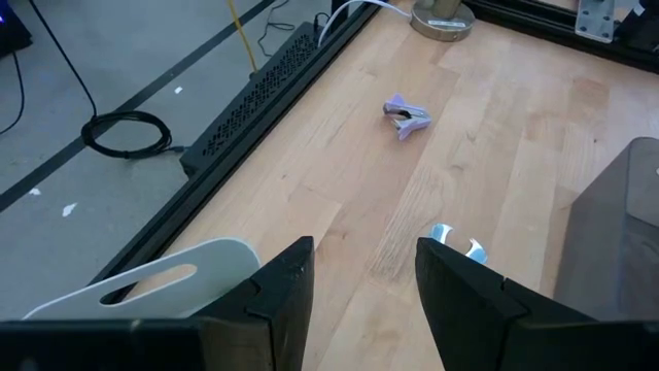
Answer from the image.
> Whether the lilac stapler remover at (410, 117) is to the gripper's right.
Yep.
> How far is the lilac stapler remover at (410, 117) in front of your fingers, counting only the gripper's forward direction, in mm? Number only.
284
